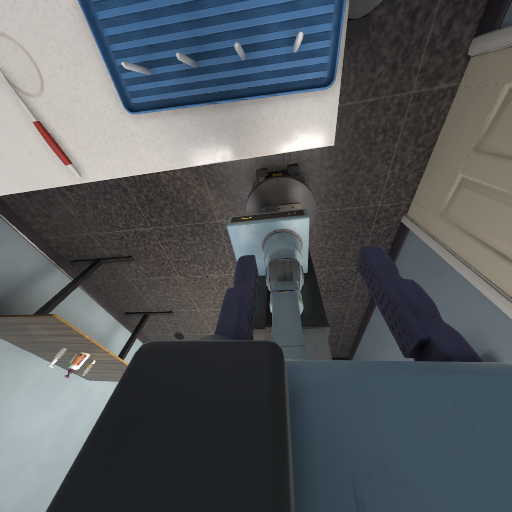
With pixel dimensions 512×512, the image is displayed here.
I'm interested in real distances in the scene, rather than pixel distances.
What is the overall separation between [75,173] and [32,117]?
92mm

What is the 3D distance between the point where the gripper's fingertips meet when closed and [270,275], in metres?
0.458

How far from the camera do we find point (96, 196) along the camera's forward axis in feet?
4.581

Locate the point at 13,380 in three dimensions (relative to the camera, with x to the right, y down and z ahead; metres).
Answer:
(-1.980, 1.017, 1.476)

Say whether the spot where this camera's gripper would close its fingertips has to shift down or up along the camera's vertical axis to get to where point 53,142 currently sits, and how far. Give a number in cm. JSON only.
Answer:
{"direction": "up", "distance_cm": 21.3}

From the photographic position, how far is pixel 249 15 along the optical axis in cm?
22.8

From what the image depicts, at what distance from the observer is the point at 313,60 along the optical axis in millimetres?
245

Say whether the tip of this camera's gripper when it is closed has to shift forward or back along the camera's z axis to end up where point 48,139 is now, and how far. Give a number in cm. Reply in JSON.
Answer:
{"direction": "forward", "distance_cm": 20.9}

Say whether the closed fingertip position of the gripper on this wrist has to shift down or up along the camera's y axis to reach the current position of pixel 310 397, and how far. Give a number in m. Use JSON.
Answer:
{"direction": "down", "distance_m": 0.029}

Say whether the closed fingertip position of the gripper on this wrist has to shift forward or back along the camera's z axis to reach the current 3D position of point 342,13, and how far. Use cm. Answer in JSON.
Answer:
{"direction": "forward", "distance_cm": 9.4}

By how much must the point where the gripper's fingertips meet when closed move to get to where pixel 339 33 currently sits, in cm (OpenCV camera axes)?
(10.2, -27.9, 10.4)

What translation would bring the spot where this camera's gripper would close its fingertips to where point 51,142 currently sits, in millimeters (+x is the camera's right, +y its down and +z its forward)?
(-375, -213, 212)

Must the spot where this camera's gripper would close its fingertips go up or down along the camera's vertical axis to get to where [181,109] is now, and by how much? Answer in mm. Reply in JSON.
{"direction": "up", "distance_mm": 244}

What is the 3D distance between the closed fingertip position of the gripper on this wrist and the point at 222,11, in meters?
0.328

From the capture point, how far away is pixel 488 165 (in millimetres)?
780

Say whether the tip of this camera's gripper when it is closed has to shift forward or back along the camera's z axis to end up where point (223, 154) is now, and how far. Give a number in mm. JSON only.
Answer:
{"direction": "forward", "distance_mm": 213}

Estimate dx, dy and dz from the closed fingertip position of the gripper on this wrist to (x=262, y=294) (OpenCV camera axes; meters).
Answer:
(0.027, 0.163, 0.672)

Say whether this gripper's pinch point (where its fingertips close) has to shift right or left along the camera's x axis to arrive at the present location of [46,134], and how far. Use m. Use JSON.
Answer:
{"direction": "left", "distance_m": 0.377}
